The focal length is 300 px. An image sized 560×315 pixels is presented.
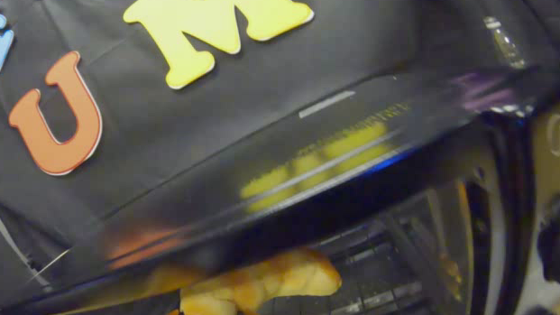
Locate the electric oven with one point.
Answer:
(439, 251)

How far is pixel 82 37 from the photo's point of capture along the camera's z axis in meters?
0.48

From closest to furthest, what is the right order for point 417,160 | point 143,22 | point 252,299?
point 417,160 → point 252,299 → point 143,22

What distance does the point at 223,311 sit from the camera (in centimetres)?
10.9

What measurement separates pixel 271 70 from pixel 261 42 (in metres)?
0.07

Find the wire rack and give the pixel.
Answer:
(359, 313)

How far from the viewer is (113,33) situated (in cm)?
48.5

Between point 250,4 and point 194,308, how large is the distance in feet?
1.90

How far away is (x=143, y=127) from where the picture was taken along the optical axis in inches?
19.98

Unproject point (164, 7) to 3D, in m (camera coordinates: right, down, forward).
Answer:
(-0.204, -0.360, 0.490)

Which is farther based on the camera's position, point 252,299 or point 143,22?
point 143,22

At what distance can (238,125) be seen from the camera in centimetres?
52.6

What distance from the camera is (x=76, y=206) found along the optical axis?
50.3cm

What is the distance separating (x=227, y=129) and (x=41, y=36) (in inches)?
21.38

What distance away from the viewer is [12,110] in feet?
1.57

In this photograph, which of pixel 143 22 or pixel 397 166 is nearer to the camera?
pixel 397 166

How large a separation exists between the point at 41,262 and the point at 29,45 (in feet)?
2.11

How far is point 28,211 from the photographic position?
0.49 meters

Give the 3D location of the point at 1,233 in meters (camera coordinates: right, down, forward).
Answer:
(-0.731, 0.201, 0.481)

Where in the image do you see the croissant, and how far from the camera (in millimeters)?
(251, 290), 119 millimeters
